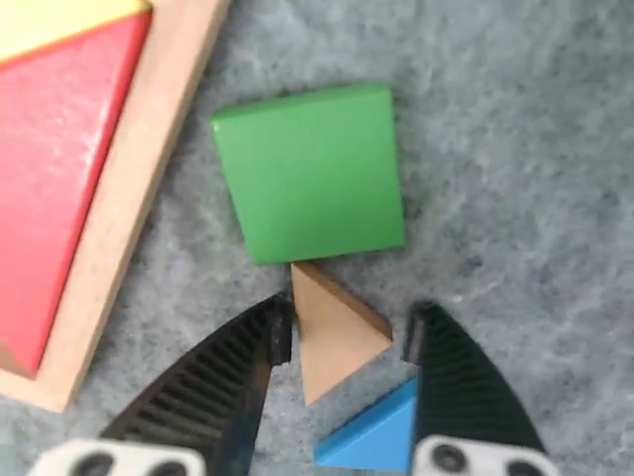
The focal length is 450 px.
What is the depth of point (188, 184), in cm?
10.4
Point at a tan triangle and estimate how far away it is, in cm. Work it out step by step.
Pixel: (344, 334)
Edges: (299, 334), (389, 324)
Span in the image = √((389 − 299)² + (334 − 324)²) = 91 px
Actual span ≈ 2.4 cm
Distance = focal length × actual span / span in the image = 450 × 2.4 / 91 = 11.9 cm
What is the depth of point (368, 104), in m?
0.088
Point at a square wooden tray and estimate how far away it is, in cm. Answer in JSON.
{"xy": [185, 25], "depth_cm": 7.9}
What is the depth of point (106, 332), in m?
0.128
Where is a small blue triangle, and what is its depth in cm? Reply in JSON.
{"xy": [374, 440], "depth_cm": 13.4}
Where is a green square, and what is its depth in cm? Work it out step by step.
Pixel: (309, 159)
Edges: (229, 187), (396, 163)
Span in the image = √((396 − 229)² + (187 − 163)²) = 169 px
Actual span ≈ 3.7 cm
Distance = focal length × actual span / span in the image = 450 × 3.7 / 169 = 9.9 cm
